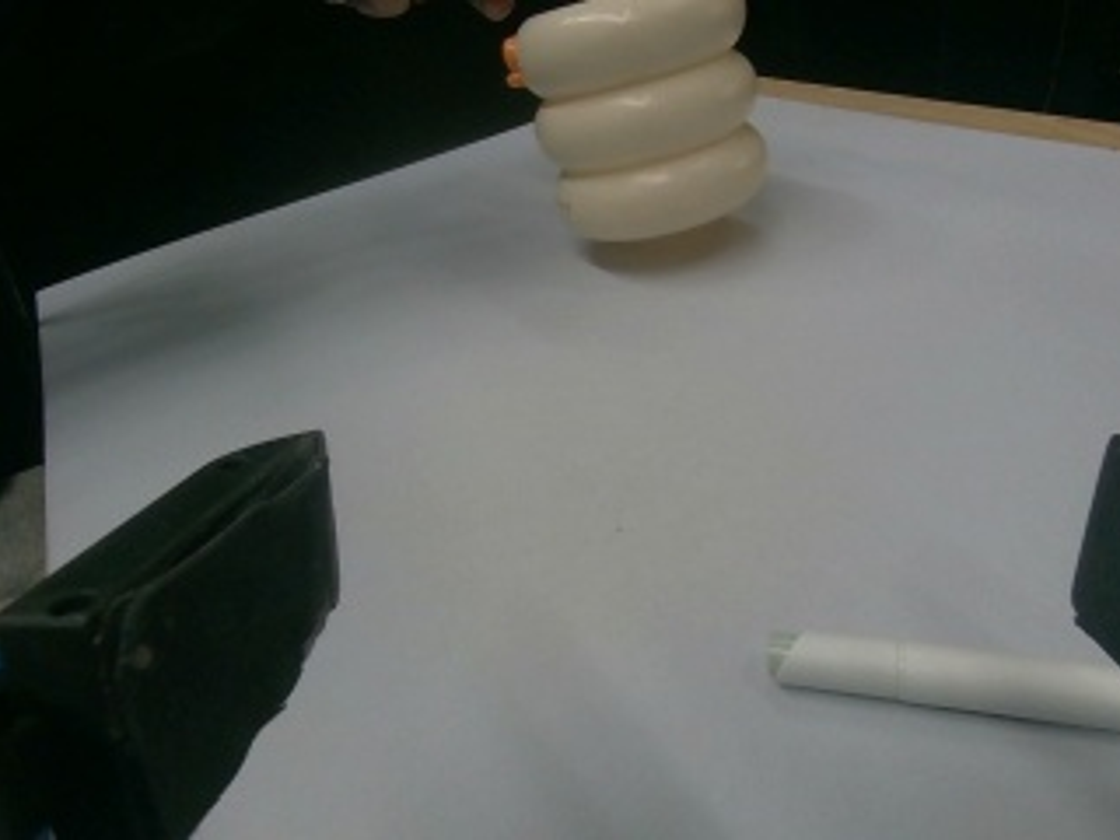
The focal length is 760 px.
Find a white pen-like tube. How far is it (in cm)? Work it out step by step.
Position in the image: (929, 673)
Endpoints: (974, 712), (982, 653)
Span in pixels = sqrt((982 - 974)^2 + (712 - 653)^2) = 60 px
Physical span ≈ 1.2 cm
Depth = focal length * physical span / span in pixels = 760 * 1.2 / 60 = 15.2 cm
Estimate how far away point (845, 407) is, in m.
0.257
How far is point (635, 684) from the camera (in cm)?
18.3
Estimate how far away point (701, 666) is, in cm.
18.4
